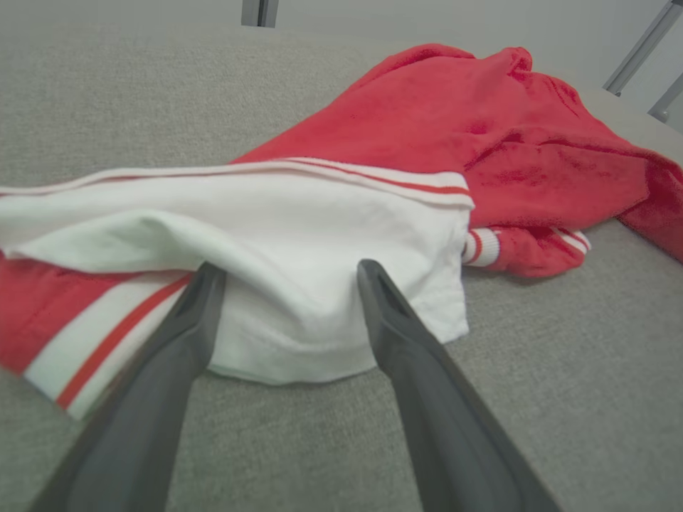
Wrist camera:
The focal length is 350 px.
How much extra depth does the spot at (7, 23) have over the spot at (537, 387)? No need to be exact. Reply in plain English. It's 7 cm deeper.
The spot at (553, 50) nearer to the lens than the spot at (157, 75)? no
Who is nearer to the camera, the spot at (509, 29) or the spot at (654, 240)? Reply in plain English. That's the spot at (654, 240).
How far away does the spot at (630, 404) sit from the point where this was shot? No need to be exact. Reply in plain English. I'd estimate 15 cm.
